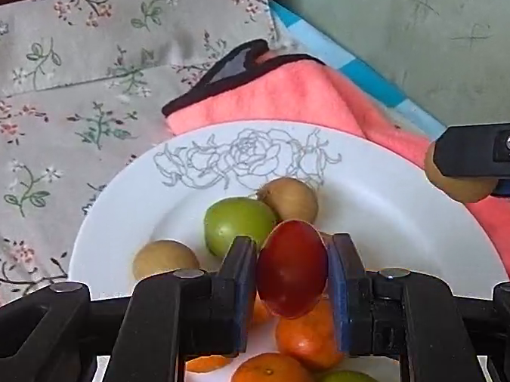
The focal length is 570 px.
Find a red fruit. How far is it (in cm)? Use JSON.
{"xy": [294, 264], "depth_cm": 14.1}
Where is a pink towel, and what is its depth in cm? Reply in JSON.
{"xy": [248, 84], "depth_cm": 32.6}
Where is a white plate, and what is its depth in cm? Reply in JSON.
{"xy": [373, 196], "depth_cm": 29.6}
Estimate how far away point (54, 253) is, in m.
0.236
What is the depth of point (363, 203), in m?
0.295
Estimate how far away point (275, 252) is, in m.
0.142
